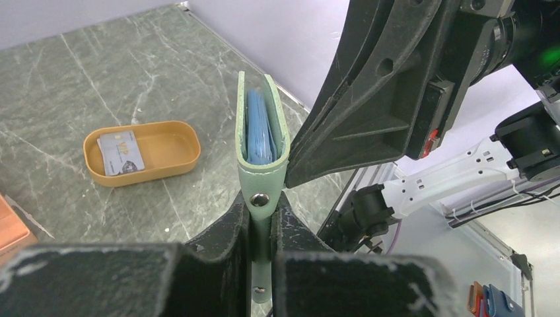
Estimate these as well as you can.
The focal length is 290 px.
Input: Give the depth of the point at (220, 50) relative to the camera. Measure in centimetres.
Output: Looks like 79.5 centimetres.
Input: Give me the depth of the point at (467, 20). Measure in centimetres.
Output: Approximately 13.3 centimetres.
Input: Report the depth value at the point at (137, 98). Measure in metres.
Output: It's 0.609 metres away.
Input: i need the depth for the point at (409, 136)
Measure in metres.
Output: Around 0.171 metres.
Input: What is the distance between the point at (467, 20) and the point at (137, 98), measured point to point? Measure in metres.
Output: ~0.621 metres
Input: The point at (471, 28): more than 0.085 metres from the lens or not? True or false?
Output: true
